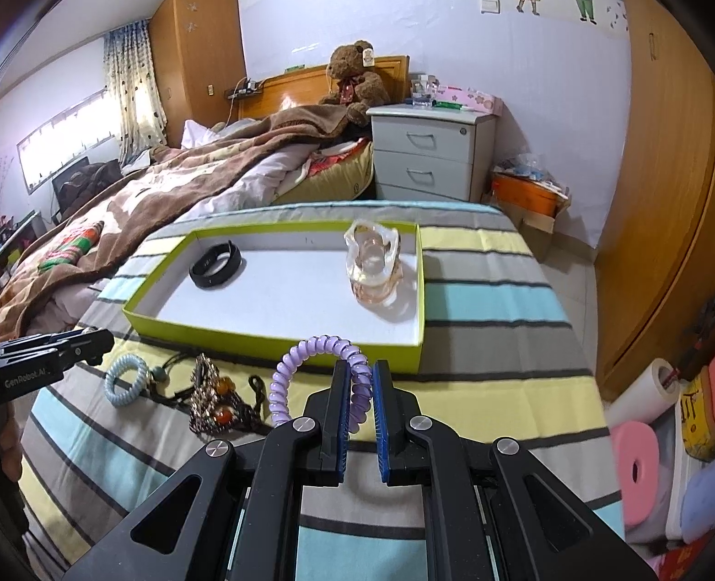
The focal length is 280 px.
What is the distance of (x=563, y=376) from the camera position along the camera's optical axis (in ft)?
0.537

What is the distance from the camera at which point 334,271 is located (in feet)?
0.894

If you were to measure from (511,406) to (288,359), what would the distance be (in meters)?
0.144

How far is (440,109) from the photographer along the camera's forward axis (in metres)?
0.862

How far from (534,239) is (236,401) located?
1199mm

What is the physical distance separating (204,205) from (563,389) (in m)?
0.755

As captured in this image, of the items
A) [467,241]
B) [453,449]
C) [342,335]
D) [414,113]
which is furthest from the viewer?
[414,113]

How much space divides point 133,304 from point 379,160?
3.217 ft

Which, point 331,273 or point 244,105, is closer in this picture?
point 331,273

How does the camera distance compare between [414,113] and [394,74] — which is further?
[394,74]

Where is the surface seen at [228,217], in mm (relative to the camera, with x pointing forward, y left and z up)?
(405, 204, 116)

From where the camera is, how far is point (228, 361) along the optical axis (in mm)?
200

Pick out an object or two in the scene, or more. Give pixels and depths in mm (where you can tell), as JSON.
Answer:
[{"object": "bed", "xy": [187, 184], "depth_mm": 828}, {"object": "white nightstand", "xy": [429, 152], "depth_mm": 870}, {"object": "bright curtained window", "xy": [132, 97]}, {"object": "teddy bear", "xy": [354, 78], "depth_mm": 975}]

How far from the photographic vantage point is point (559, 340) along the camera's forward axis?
7.41 inches

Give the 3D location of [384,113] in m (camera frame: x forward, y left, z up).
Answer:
(0.853, -0.094, 0.626)

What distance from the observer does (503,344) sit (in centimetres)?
19.4

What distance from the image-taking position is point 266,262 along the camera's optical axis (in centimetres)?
29.3

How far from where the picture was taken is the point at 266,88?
154.6cm
